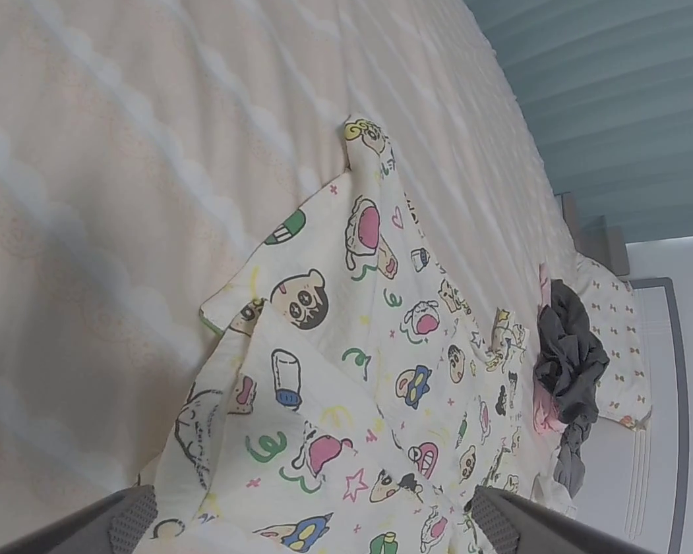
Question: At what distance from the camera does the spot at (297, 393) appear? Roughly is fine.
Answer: 19 cm or so.

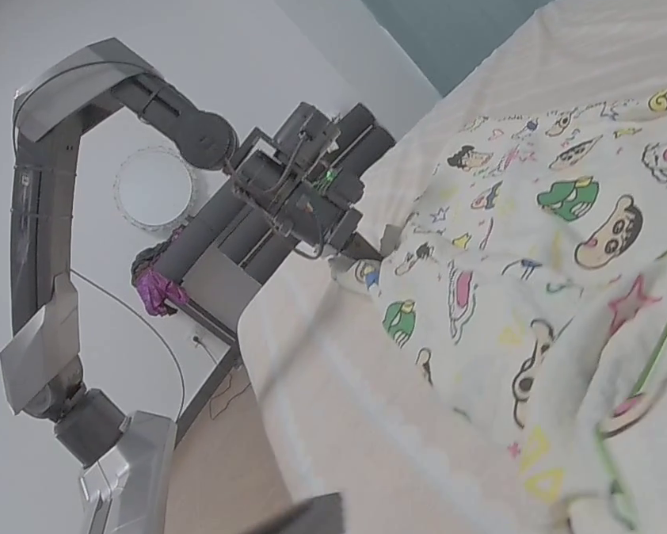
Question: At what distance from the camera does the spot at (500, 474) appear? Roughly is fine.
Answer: 16 cm or so.

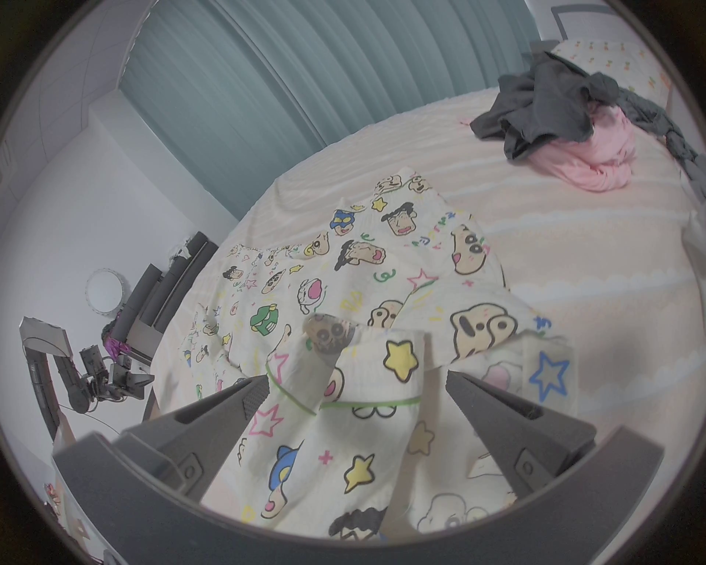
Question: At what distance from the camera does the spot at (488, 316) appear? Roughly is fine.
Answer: 10 cm or so.

